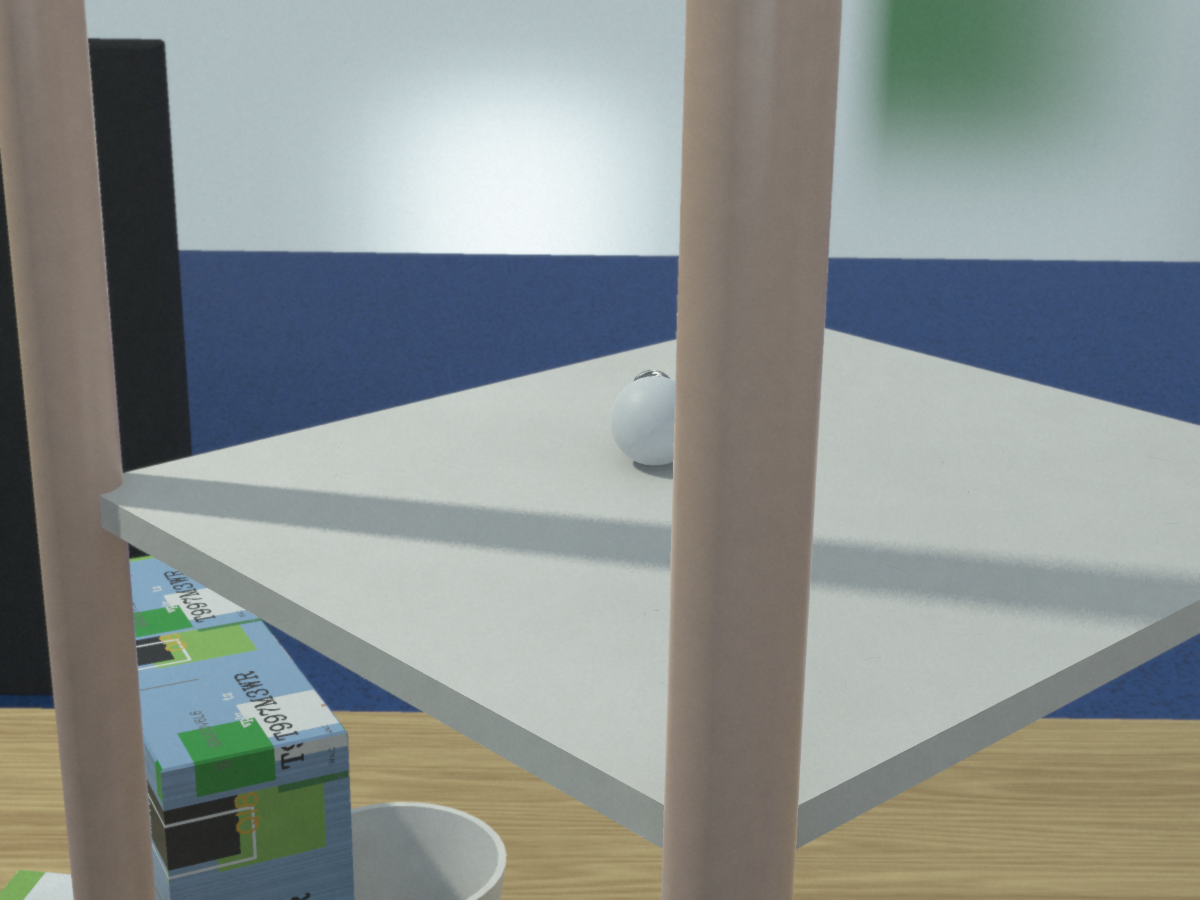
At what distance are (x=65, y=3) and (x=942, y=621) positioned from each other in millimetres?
228

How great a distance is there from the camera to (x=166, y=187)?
2.19 meters

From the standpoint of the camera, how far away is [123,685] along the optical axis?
17.18 inches

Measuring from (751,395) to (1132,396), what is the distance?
3677 mm

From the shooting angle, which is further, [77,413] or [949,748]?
[77,413]

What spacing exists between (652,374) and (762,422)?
0.710 ft

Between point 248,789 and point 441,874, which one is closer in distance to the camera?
point 248,789

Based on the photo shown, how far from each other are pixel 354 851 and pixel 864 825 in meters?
0.30

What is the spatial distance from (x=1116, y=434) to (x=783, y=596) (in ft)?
0.81

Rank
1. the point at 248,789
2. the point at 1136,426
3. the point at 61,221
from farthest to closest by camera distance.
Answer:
1. the point at 248,789
2. the point at 1136,426
3. the point at 61,221

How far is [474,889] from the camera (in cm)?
71.8

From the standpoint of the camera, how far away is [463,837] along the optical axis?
0.72 metres

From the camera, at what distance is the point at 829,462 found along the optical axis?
0.45 metres

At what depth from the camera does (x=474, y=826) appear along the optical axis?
28.13 inches

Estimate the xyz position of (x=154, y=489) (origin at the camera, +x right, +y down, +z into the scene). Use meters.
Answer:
(-0.106, 0.009, 0.423)

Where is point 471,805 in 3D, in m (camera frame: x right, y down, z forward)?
(-0.067, 0.185, 0.923)

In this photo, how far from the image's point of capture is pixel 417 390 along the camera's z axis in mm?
3726

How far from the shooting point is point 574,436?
0.46 metres

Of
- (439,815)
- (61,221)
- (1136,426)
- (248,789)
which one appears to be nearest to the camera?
(61,221)

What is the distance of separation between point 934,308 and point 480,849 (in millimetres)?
3866

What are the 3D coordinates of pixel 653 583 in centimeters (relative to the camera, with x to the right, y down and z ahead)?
(1.1, 2.8, 37.3)

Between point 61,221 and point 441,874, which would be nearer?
point 61,221

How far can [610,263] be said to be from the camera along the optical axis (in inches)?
191.75
